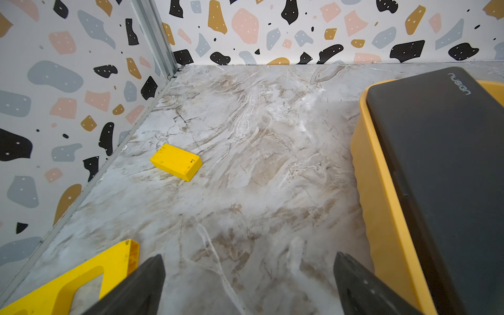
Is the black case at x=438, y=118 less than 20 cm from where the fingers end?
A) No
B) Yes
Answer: B)
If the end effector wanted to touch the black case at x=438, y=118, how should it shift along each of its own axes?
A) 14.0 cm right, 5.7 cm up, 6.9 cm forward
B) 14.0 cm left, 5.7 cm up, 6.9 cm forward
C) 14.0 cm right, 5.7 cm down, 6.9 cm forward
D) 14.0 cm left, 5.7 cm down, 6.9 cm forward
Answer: A)
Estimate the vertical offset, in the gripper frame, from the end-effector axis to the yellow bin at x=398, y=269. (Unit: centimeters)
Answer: 1.0 cm down.
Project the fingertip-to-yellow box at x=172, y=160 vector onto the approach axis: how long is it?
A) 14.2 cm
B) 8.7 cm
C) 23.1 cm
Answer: A)
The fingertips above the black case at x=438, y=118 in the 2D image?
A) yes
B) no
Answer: B)
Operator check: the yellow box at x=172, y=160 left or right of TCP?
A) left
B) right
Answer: A)
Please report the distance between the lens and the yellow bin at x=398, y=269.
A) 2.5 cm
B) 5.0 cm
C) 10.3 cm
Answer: C)
